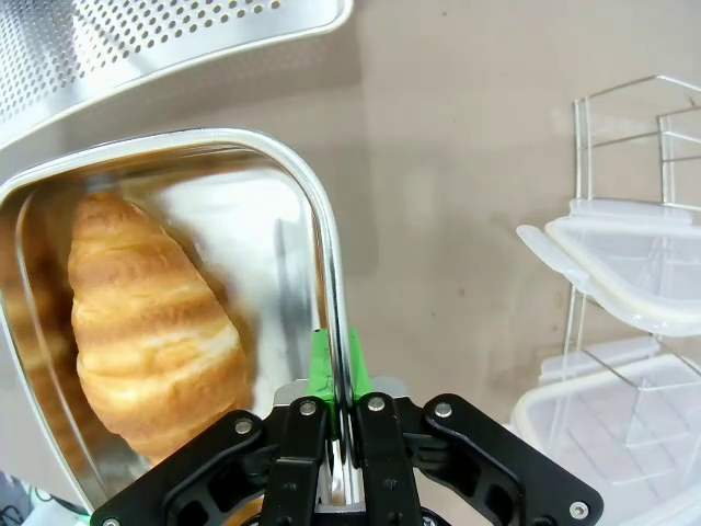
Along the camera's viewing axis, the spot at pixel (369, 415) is 10.2 cm out.
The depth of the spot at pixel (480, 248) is 27.6 cm.
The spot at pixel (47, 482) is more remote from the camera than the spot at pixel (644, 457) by 19.5 cm.
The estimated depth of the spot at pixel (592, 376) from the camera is 25.6 cm.
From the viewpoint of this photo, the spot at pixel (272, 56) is 26.5 cm away.
